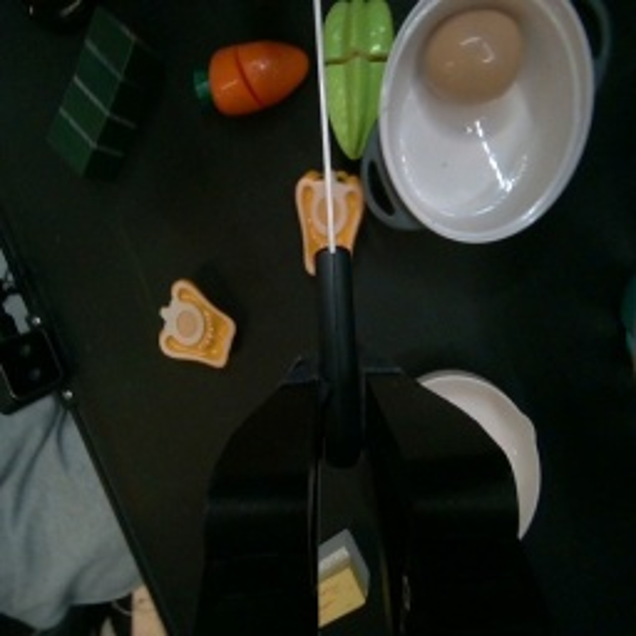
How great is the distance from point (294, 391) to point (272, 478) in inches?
1.32

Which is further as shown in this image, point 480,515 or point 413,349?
point 413,349

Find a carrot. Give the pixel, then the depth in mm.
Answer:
(262, 78), 271 mm

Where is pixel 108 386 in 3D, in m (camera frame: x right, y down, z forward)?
(-0.191, 0.047, 0.350)

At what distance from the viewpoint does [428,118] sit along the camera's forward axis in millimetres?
277

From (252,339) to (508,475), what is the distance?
0.264 meters

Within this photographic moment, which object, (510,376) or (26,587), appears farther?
(26,587)

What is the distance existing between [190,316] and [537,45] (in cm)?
27.4

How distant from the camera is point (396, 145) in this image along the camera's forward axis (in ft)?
0.860

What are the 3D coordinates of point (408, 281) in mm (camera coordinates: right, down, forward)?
(67, -20, 295)

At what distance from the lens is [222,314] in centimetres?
30.6

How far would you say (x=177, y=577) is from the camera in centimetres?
35.5

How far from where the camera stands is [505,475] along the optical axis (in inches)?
2.84

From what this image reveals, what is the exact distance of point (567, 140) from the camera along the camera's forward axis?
225 millimetres

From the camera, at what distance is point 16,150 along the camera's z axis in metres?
0.347

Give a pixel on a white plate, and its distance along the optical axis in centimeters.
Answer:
(513, 436), 26.7 centimeters

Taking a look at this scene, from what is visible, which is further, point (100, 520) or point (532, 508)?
point (100, 520)

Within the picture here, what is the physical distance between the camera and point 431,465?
7.4 centimetres

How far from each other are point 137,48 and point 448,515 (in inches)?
12.48

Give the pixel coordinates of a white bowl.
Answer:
(495, 122)
